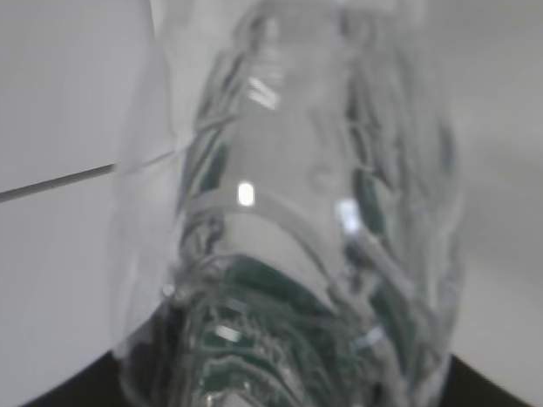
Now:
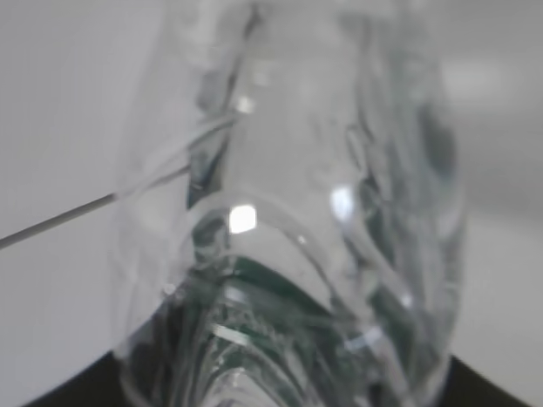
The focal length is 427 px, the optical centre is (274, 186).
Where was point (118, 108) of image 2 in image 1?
[68, 92]
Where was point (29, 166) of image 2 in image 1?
out of view
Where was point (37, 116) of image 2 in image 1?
out of view
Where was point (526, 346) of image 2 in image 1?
hidden
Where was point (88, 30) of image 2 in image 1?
[47, 7]
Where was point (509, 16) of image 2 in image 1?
[467, 61]
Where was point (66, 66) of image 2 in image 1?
[17, 40]
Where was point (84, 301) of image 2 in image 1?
out of view
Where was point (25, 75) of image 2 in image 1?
out of view
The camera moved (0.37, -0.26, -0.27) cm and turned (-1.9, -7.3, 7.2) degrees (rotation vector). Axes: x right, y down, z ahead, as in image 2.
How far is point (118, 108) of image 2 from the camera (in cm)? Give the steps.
Same point in image 1: (68, 92)
Lens distortion: small
With the camera's turn undone = (68, 92) rotated by (1.9, 7.3, -7.2) degrees = (120, 105)
Disparity in y = 105 - 108 = -3 px, too small to triangulate
Estimated depth: about 38.0 cm
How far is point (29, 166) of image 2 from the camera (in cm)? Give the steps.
Same point in image 1: out of view, so can't triangulate
Estimated depth: about 35.0 cm
